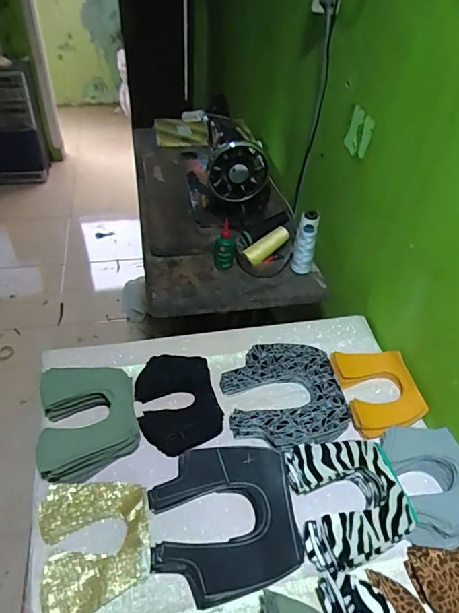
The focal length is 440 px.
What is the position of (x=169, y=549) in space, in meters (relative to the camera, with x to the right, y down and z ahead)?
(-0.075, 0.303, 0.549)

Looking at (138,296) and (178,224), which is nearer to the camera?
(178,224)

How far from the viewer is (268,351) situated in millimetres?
770

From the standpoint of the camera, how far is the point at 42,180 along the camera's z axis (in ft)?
7.47

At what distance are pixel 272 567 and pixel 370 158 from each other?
0.69 m

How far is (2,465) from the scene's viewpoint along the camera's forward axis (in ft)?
4.39

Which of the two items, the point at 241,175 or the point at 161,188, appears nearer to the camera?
the point at 241,175

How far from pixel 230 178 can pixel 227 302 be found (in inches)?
10.29

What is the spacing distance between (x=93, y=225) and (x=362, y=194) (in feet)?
6.18

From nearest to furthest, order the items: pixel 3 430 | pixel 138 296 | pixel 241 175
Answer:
1. pixel 241 175
2. pixel 3 430
3. pixel 138 296

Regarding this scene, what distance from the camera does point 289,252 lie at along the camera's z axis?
3.123 feet

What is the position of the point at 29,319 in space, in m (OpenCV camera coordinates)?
(-0.791, 0.052, 1.737)

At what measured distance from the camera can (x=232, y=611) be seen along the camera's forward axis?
51.6 centimetres

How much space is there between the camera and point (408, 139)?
2.265ft

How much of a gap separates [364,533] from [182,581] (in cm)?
23.0

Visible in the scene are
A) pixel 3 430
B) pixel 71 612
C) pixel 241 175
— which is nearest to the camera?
pixel 71 612

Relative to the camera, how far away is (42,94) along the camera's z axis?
2.10 metres

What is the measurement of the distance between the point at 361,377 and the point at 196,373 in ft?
0.94

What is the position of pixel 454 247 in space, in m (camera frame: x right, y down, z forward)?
(0.316, -0.083, 0.614)

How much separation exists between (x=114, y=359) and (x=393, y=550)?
1.679ft

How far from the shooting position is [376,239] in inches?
33.34

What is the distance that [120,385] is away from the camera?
0.67m

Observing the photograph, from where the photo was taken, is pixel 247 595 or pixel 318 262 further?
pixel 318 262
